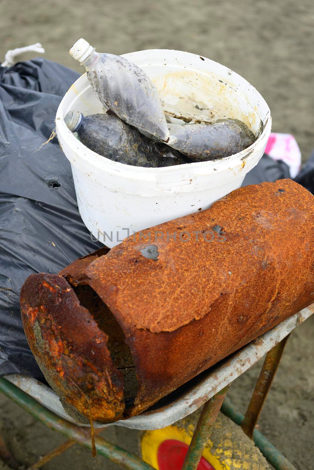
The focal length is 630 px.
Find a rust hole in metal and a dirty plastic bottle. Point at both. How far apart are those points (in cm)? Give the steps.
Rust hole in metal: at (113, 340), depth ~ 84.0 cm
Dirty plastic bottle: at (120, 141), depth ~ 84.8 cm
Gap in the image plane ~ 26.5 cm
Depth gap = 84.8 - 84.0 = 0.8 cm
Distance = sqrt(gap in the image plane**2 + depth gap**2) = sqrt(26.5**2 + 0.8**2) = 26.5 cm
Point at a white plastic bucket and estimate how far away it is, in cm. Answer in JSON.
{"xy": [162, 186], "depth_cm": 77.3}
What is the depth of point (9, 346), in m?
0.89
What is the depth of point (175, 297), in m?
0.73
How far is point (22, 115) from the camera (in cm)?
110.5
